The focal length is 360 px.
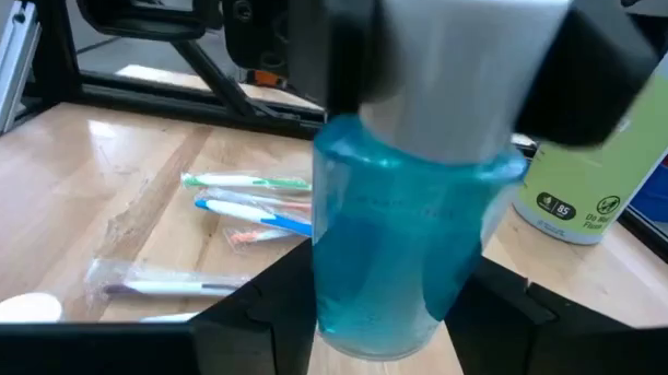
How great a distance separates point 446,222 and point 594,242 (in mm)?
422

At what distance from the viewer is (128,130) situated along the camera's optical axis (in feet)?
1.347

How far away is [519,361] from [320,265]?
4.3 cm

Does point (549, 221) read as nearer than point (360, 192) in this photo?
No

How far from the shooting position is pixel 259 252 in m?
0.286

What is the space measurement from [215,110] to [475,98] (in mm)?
452

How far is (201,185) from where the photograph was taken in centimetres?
32.7

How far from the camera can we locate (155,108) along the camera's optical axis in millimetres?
451

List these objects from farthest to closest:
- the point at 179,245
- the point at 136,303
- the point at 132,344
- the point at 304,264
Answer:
the point at 179,245
the point at 136,303
the point at 304,264
the point at 132,344

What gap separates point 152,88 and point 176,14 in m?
0.408

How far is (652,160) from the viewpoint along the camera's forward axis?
0.327 metres

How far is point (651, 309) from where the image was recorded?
31.6cm

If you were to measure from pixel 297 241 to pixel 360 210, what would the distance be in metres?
0.248

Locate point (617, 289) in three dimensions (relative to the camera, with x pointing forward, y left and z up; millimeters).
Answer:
(333, -274, -98)

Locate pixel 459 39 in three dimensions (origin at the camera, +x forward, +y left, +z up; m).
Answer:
(0.047, -0.017, 0.020)

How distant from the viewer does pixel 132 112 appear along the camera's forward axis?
0.451 metres

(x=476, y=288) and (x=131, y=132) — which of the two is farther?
(x=131, y=132)

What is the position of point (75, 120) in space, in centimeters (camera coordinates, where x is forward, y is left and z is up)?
(40.8, 29.5, 7.6)

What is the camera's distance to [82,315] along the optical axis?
214 mm

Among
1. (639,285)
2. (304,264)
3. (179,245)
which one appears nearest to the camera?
(304,264)

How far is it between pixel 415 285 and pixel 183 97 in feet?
1.584

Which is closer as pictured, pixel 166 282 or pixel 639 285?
pixel 166 282

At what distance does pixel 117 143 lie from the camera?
0.383m
